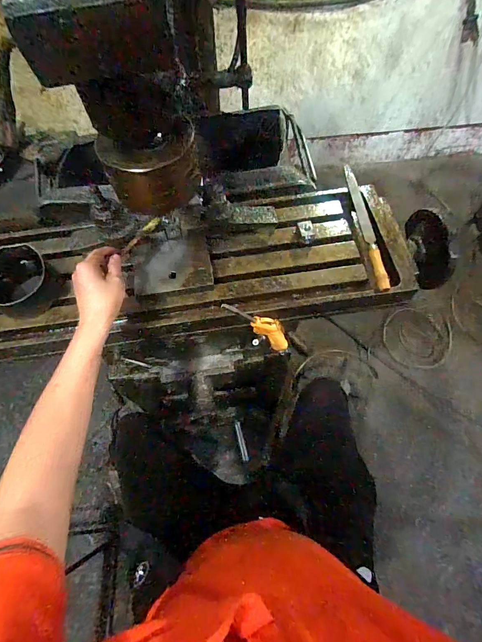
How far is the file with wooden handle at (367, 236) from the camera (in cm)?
58.5
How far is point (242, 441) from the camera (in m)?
0.655
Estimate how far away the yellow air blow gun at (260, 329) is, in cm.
54.8
